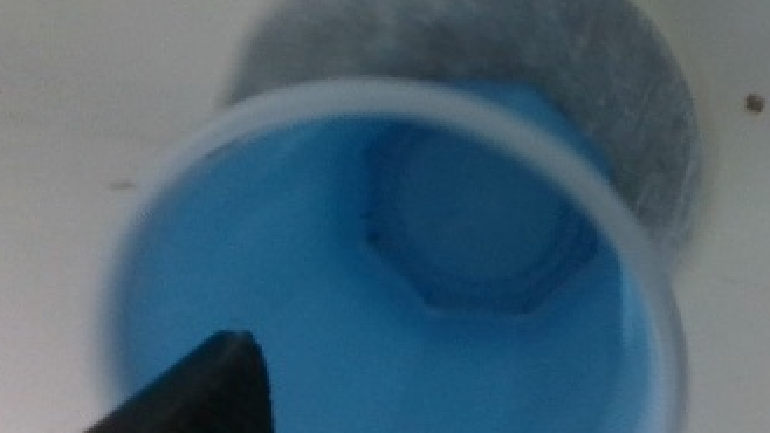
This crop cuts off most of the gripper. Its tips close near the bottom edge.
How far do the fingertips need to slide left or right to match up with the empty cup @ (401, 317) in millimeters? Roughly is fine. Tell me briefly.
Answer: Roughly 30 mm to the left.
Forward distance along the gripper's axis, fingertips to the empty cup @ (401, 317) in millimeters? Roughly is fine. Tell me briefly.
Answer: 74 mm ahead.
